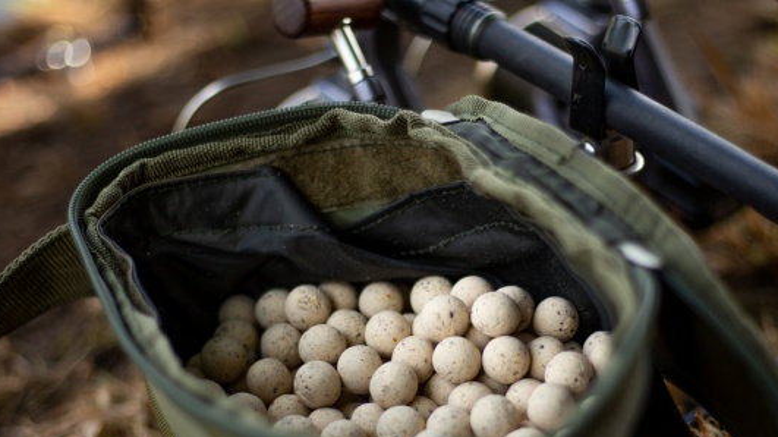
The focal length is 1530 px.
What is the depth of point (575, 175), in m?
0.573
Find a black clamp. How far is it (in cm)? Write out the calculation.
Location: (594, 90)
Opposite edges: (604, 159), (613, 16)
Size in pixels = √((613 - 604)² + (159 - 16)²) = 143 px
True size ≈ 6.0 cm
Depth = focal length · true size / size in pixels = 1530 · 6.0 / 143 = 64.2 cm
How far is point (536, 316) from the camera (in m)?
0.641
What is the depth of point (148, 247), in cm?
65.4
